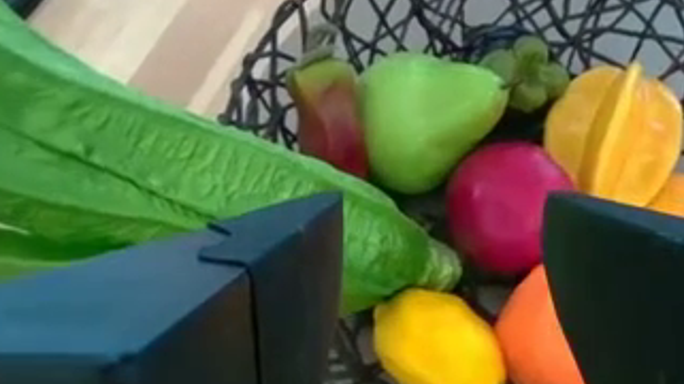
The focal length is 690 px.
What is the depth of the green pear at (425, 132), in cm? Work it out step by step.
Actual size ≈ 7.4 cm
Endpoints: (413, 192), (440, 58)
Apparent size = √((440 - 413)² + (192 - 58)²) = 137 px
Depth = focal length × actual size / apparent size = 690 × 7.4 / 137 = 37.3 cm
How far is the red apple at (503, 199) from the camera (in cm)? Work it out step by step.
Actual size ≈ 6.8 cm
Endpoints: (475, 264), (528, 143)
Apparent size = √((528 - 475)² + (264 - 143)²) = 132 px
Depth = focal length × actual size / apparent size = 690 × 6.8 / 132 = 35.5 cm
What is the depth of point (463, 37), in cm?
46.3
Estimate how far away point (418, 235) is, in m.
0.33
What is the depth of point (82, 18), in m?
0.49
